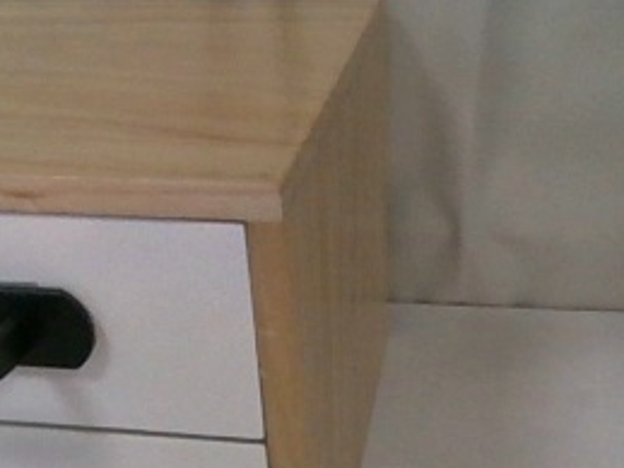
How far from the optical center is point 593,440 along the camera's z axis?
49.7 cm

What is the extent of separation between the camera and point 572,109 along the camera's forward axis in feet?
1.788

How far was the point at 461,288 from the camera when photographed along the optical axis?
620 mm

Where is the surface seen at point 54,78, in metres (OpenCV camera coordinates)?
(-0.098, -0.059, 0.384)

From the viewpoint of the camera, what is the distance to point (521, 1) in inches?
20.49

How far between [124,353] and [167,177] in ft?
0.208

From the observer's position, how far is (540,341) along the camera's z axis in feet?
1.918

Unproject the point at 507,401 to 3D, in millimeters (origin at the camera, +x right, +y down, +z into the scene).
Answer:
(111, 95, 532)

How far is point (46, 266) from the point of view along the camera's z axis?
30.3 centimetres

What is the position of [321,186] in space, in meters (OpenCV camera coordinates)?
(0.004, -0.016, 0.342)

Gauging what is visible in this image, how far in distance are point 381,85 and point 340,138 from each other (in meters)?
0.129

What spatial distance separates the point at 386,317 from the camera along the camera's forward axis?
0.581 m

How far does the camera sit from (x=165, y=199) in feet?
0.934

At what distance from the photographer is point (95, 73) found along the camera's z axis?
390mm

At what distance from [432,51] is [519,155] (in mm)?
82

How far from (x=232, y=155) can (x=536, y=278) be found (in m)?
0.354
